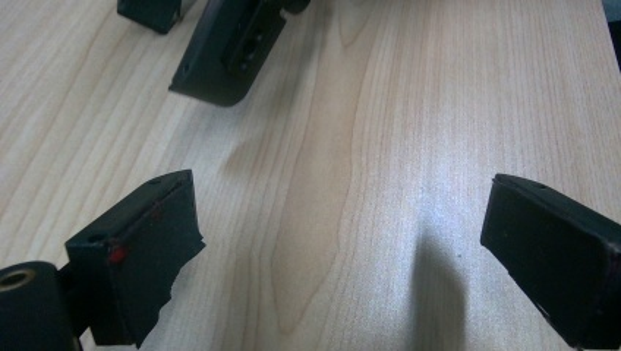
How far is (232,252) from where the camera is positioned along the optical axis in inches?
4.38

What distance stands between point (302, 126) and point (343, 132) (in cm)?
1.7

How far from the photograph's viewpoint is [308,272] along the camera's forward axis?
4.24 inches

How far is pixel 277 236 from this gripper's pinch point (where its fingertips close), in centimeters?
2.7

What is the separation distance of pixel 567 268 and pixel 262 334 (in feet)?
0.272

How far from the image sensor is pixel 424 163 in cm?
12.4

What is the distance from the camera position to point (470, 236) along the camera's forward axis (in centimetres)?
11.2

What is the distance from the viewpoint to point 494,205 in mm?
91

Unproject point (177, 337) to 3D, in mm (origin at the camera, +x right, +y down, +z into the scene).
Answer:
(-42, 52, 100)

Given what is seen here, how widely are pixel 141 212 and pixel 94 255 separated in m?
0.011

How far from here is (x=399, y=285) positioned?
10.5 centimetres

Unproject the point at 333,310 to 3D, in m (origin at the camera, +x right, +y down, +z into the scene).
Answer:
(0.008, 0.044, 0.102)

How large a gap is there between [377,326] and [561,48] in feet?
0.504

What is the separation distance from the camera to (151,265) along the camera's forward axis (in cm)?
6.3

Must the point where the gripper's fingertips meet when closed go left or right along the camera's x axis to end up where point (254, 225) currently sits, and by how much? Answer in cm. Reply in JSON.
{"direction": "left", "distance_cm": 3.1}

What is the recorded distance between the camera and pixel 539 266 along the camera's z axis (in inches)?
2.96

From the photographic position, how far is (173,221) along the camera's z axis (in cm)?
7.1

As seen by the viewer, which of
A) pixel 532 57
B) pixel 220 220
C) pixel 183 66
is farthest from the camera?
pixel 532 57

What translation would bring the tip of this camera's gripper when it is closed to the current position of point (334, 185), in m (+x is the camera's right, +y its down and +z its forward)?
(-0.001, -0.003, 0.009)

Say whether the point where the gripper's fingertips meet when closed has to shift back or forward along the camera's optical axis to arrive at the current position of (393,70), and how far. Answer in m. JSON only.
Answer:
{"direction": "forward", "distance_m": 0.032}

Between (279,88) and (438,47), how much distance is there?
7.9 centimetres

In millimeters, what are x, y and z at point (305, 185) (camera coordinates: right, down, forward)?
(-1, 4, 122)

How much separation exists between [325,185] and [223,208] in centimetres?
3.9

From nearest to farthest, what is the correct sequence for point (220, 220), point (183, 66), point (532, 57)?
point (183, 66) < point (220, 220) < point (532, 57)

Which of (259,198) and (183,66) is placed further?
(259,198)

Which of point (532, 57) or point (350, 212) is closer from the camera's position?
point (350, 212)
